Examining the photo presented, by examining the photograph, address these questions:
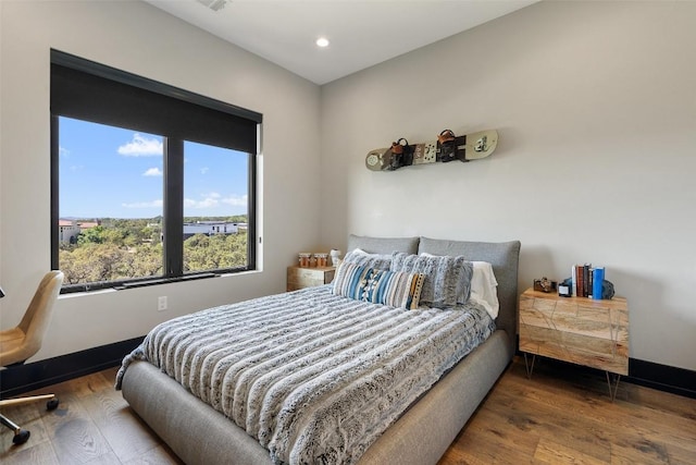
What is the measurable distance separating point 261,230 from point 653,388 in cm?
358

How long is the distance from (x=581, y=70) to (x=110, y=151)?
3.86 meters

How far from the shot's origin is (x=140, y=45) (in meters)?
2.62

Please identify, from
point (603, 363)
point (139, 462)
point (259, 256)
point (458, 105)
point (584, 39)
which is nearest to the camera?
point (139, 462)

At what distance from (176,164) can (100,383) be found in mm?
1864

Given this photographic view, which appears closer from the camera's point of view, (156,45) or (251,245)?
(156,45)

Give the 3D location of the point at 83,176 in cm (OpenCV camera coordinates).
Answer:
(-211, -44, 254)

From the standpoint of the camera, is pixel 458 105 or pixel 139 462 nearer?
pixel 139 462

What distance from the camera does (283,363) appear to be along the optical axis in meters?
1.43

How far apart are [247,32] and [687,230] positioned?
384 centimetres

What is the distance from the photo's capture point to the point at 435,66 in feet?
10.5

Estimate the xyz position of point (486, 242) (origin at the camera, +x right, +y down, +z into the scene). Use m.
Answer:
(1.25, 0.09, 2.86)

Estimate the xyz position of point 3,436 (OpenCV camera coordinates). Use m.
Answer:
(-1.83, 1.08, 1.69)

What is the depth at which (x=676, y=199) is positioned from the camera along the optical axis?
2.14 m

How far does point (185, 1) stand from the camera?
8.57 ft

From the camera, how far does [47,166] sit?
2.23m

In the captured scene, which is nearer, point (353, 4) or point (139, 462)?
point (139, 462)

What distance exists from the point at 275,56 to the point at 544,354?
3727mm

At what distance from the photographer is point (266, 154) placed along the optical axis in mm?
3590

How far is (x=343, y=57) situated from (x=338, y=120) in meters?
0.73

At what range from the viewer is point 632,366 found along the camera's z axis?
233 cm

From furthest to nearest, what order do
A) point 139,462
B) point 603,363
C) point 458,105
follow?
point 458,105 > point 603,363 > point 139,462

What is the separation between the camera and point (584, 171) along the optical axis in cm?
246
